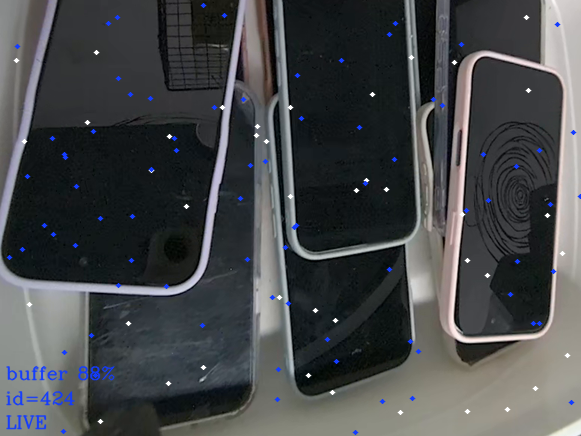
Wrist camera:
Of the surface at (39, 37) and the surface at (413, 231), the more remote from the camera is the surface at (413, 231).
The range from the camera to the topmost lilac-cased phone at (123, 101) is 22 cm.
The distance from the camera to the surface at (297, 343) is 27 cm.
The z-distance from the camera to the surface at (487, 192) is 27 cm.
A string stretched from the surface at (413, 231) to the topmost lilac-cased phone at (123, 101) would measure 15 cm.
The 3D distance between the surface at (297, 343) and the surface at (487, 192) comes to 13 cm.
